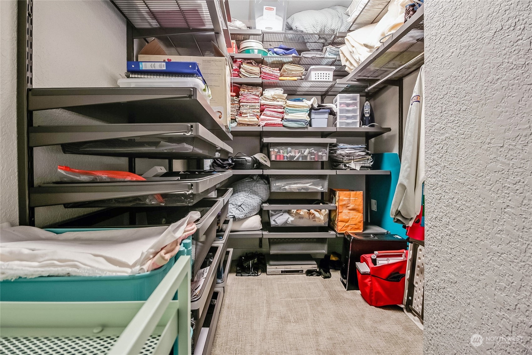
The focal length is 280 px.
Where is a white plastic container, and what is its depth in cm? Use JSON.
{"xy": [167, 83], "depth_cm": 84.9}
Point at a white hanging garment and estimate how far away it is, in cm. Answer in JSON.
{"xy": [412, 160], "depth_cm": 129.8}
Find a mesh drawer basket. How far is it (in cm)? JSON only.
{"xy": [144, 147], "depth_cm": 83.4}
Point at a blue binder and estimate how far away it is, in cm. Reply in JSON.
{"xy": [165, 67], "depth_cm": 92.1}
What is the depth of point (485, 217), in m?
0.606
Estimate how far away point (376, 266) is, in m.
1.638
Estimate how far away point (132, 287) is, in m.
0.512
